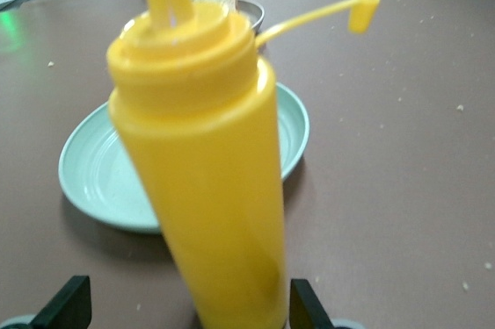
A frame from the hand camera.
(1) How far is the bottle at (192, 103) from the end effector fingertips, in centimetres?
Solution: 11.5
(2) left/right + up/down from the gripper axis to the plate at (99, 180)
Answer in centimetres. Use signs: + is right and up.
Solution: (-7.8, 3.4)
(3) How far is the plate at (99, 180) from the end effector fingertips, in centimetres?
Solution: 13.5
